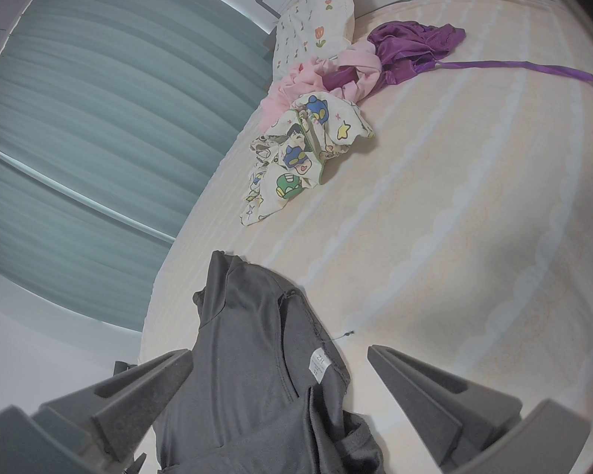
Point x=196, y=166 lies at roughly one hundred thirty-four centimetres from the camera.
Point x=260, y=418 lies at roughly sixteen centimetres from the camera.
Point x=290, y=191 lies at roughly thirty centimetres from the camera.
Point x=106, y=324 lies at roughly one hundred fifty-two centimetres from the camera.
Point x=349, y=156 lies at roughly twenty-six centimetres from the camera.
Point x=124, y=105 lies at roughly eighty-eight centimetres from the camera.
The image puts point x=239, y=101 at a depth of one hundred twenty-four centimetres.
